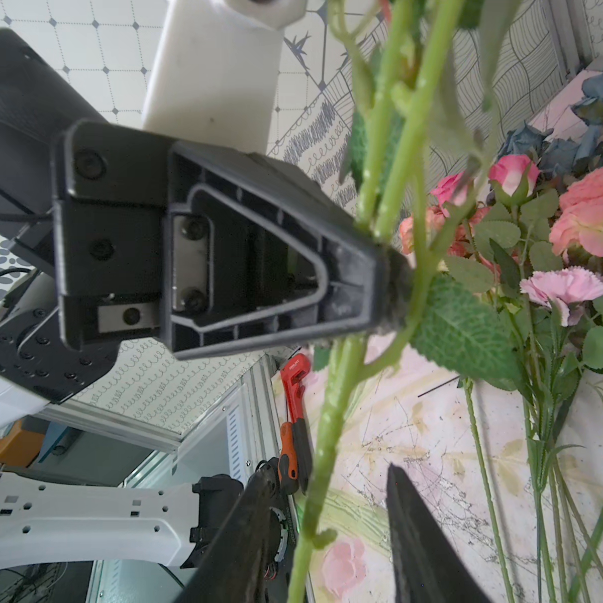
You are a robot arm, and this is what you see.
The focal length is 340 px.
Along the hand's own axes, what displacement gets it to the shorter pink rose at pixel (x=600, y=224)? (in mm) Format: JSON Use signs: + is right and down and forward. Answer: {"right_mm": 246, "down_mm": -6, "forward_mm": 235}
